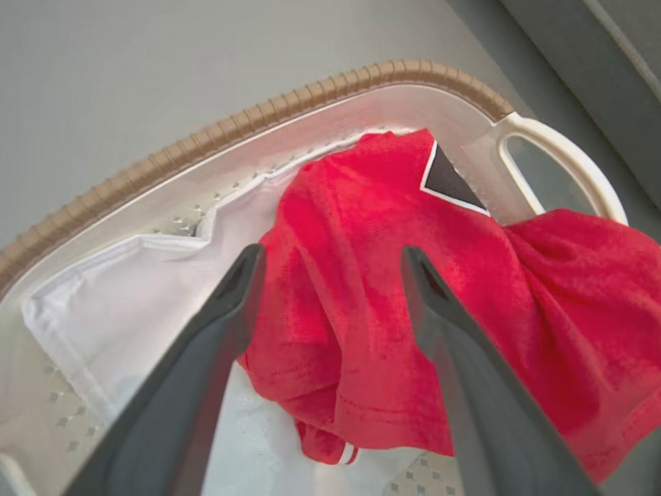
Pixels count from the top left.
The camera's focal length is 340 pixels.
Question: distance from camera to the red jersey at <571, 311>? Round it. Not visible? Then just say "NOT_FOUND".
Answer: 17cm

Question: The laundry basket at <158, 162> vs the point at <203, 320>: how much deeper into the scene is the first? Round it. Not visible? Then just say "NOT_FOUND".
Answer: 7cm

